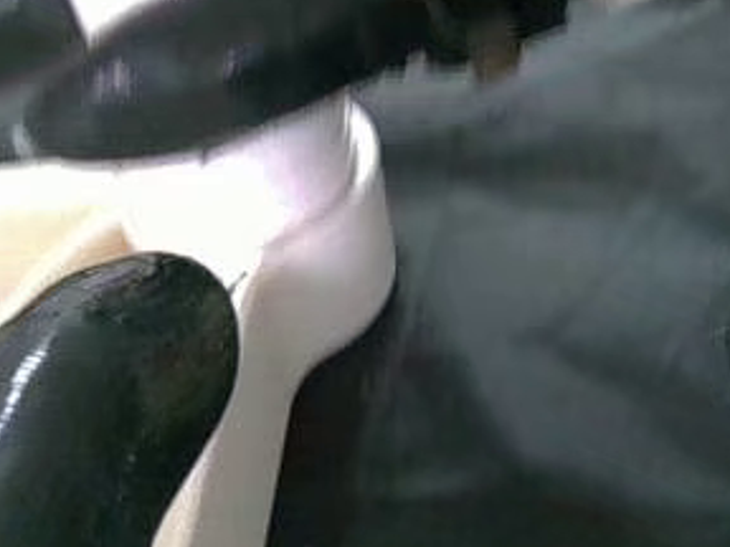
<question>Quick one: depth of the point at x=614, y=355? Roughly is fine.</question>
<answer>26 centimetres</answer>
<question>Can you see whether the point at x=520, y=538 or the point at x=589, y=254 is farther from the camera?</question>
<answer>the point at x=589, y=254</answer>
<question>Range to the point at x=376, y=264? Roughly is fine.</question>
<answer>28 centimetres</answer>
<question>How far does the point at x=528, y=517 lie from the point of view of this shot? Roughly is fine.</question>
<answer>23 centimetres</answer>
<question>What's farther from the viewpoint: the point at x=480, y=257 or the point at x=57, y=452?</question>
<answer>the point at x=480, y=257</answer>
<question>What is the direct line distance between the point at x=57, y=452 and the point at x=520, y=538? Roughly is fine.</question>
<answer>17 centimetres</answer>
